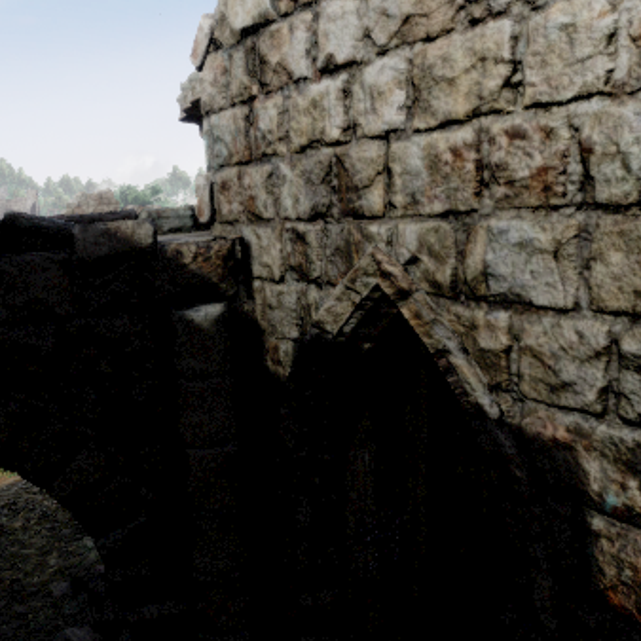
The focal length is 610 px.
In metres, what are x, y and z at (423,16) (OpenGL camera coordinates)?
(0.46, 1.45, -3.05)

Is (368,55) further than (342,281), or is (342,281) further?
(342,281)

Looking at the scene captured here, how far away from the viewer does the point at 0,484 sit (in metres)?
12.2

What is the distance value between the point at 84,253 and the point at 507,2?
285 cm

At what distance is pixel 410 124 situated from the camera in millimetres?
3212

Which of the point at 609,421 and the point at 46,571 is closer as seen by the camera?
the point at 609,421

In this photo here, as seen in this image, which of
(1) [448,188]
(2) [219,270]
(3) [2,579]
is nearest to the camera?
(1) [448,188]

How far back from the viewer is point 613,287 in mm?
2604

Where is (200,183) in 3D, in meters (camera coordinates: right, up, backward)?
(-0.98, 1.10, -4.77)

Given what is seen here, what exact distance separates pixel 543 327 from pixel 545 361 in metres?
0.15

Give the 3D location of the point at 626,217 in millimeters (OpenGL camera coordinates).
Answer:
(1108, 385, -2529)

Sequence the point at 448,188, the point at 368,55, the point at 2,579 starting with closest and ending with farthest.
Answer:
the point at 448,188 → the point at 368,55 → the point at 2,579

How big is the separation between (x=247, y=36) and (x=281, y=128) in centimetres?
73

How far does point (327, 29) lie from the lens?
3550 mm

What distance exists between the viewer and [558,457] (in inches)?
114

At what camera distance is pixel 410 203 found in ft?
10.8

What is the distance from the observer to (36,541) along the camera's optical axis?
31.3 feet

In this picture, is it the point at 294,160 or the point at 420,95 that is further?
the point at 294,160

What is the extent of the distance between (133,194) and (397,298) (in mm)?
65811

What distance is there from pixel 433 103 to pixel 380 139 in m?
0.37

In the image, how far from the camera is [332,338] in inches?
153

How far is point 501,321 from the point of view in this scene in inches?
118

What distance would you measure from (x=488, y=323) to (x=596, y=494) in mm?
838
